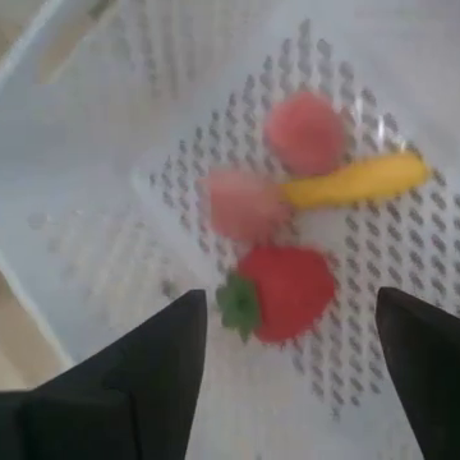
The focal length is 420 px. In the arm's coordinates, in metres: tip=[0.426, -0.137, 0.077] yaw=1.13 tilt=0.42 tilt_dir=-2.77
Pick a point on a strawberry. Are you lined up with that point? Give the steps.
Strawberry: at (280, 291)
Going straight down, the gripper lands at: (325, 269)
Offset right in the picture ≈ -0.015 m
Offset up in the picture ≈ -0.007 m
Picture right, in the arm's axes = (cos(yaw), sin(yaw)) = (cos(1.13), sin(1.13)) = (0.427, 0.904)
Picture up, in the arm's axes = (-sin(yaw), cos(yaw)) = (-0.904, 0.427)
Move = offset right × picture right + offset up × picture up = -0.015 × (0.427, 0.904) + (-0.007) × (-0.904, 0.427) = (0.000, -0.017) m
Target = tip + move = (0.426, -0.137) + (0.000, -0.017) = (0.426, -0.154) m
Distance to move = √(0.000² + (-0.017)²) = 0.017 m
Lined up (within 0.02 m)? 0.017 < 0.02, so yes
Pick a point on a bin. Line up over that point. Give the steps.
Bin: at (35, 116)
Going straight down, the gripper lands at: (325, 269)
Offset right in the picture ≈ -0.094 m
Offset up in the picture ≈ 0.056 m
Picture right, in the arm's axes = (cos(yaw), sin(yaw)) = (cos(1.13), sin(1.13)) = (0.427, 0.904)
Picture up, in the arm's axes = (-sin(yaw), cos(yaw)) = (-0.904, 0.427)
Move = offset right × picture right + offset up × picture up = -0.094 × (0.427, 0.904) + 0.056 × (-0.904, 0.427) = (-0.091, -0.061) m
Target = tip + move = (0.426, -0.137) + (-0.091, -0.061) = (0.335, -0.198) m
Distance to move = √((-0.091)² + (-0.061)²) = 0.110 m
Lined up before moving (within 0.02 m)? 0.110 ≥ 0.02, so no
